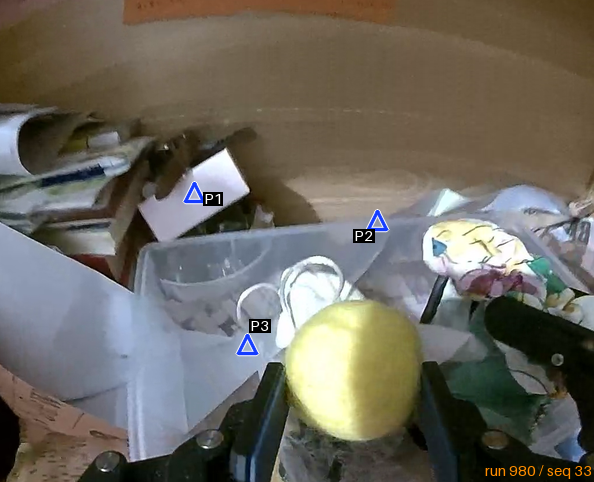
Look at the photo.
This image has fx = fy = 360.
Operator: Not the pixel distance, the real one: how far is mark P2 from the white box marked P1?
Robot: about 118 millimetres
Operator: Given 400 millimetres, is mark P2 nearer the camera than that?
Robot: yes
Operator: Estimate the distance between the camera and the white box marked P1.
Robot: about 226 millimetres
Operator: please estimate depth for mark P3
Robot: about 223 millimetres
